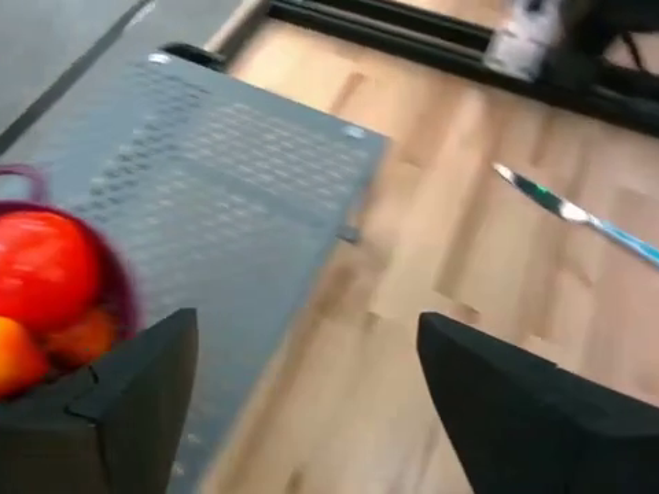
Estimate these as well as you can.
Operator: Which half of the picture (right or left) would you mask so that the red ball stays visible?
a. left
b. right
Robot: b. right
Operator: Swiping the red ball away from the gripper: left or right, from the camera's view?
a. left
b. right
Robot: a. left
